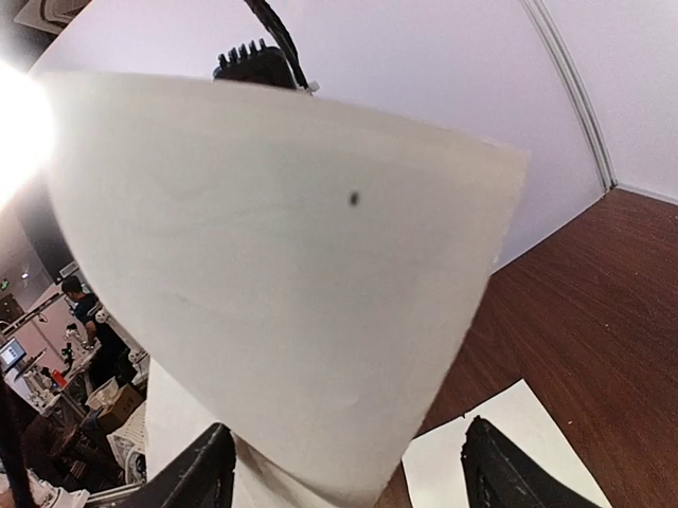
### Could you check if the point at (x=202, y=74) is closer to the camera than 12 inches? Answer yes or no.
no

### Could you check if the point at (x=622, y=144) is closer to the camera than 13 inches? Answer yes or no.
no

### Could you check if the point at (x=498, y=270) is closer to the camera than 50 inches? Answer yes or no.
yes

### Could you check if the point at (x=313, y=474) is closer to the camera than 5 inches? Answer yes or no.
yes

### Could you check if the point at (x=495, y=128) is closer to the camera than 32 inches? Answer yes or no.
yes

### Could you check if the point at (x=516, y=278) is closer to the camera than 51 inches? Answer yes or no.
yes

